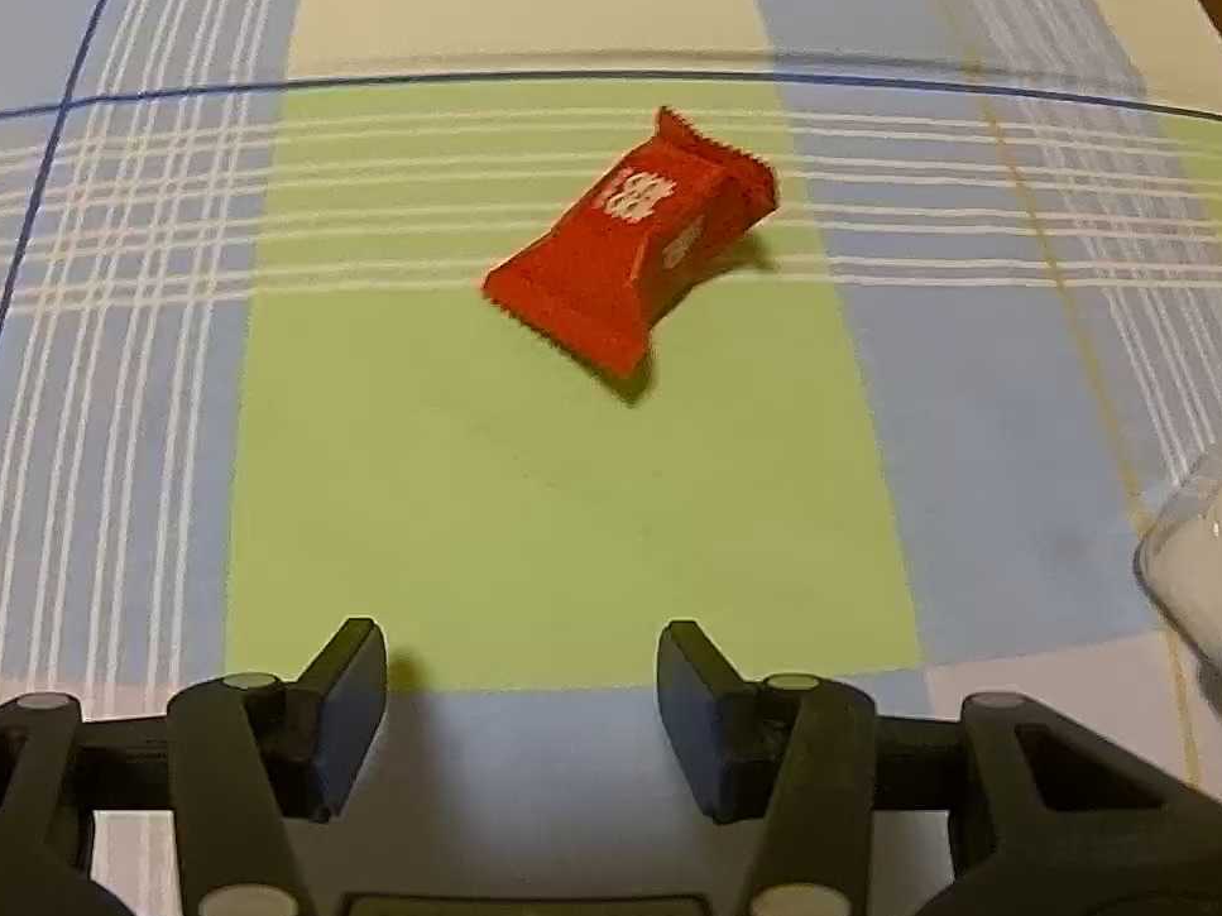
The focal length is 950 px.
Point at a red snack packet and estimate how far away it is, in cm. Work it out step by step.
Pixel: (660, 217)
Edges: (585, 194), (689, 284)
Size in the image = √((689 − 585)² + (284 − 194)²) = 138 px
Real size ≈ 3.2 cm
Distance = focal length × real size ÷ size in the image = 950 × 3.2 ÷ 138 = 22.0 cm
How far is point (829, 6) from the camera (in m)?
0.276
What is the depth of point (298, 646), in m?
0.186
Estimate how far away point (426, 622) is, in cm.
18.9
